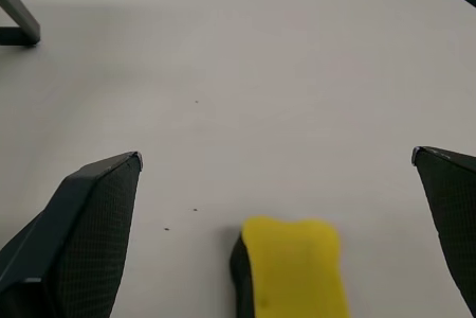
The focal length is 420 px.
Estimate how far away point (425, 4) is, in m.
0.40
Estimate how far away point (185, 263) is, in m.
0.15
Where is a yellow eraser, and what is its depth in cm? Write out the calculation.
Position in the image: (298, 300)
Edges: (236, 304), (346, 297)
Size in pixels = √((346 − 236)² + (304 − 297)²) = 110 px
Actual size ≈ 3.6 cm
Depth = focal length × actual size / size in pixels = 420 × 3.6 / 110 = 13.7 cm
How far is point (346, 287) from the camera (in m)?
0.15
